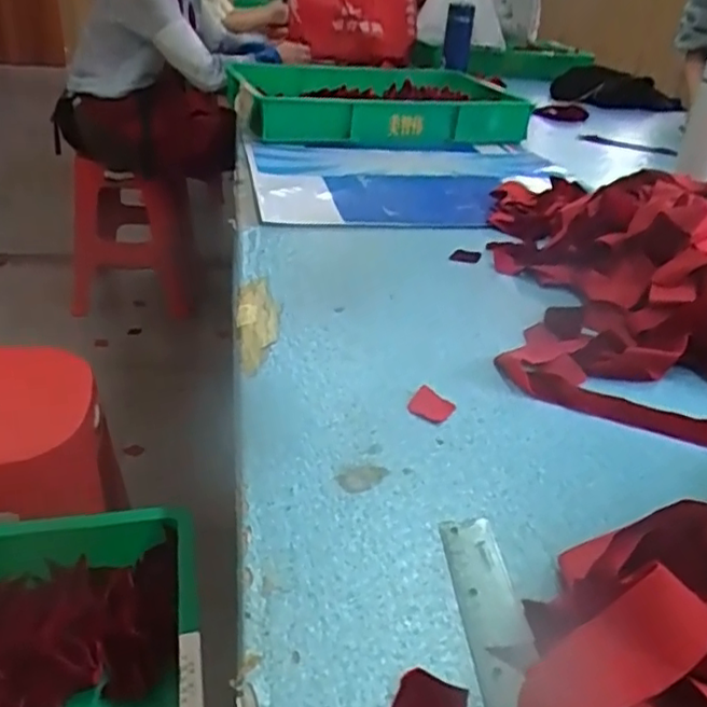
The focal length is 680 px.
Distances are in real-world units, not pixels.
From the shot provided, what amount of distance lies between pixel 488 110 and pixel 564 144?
0.994 feet

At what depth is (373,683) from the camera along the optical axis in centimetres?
33.0

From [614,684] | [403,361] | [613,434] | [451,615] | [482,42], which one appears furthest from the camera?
[482,42]

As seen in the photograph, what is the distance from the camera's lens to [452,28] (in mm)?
1511

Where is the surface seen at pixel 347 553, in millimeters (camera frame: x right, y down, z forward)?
(-3, 117, 401)

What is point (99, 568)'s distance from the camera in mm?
642

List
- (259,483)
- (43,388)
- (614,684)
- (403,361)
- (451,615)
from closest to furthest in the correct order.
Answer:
1. (614,684)
2. (451,615)
3. (259,483)
4. (403,361)
5. (43,388)

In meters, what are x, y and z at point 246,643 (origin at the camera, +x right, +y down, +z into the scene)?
(-0.054, 0.145, 0.342)

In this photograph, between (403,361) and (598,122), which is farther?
(598,122)

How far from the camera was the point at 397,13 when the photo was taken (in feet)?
6.79

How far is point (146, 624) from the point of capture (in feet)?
1.92

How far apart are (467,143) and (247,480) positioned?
0.99m

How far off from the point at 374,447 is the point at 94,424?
0.61 metres

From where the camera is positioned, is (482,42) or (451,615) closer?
(451,615)

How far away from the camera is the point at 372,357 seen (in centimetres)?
60.7

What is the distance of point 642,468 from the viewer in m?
0.49

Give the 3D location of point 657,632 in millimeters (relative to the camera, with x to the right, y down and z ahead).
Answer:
(134, 123, 301)

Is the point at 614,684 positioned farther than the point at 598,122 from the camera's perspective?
No

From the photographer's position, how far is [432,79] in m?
1.49

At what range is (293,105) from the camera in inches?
44.66

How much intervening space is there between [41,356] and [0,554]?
40.4cm

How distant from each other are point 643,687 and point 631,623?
0.03 metres

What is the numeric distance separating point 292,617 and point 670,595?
0.18m
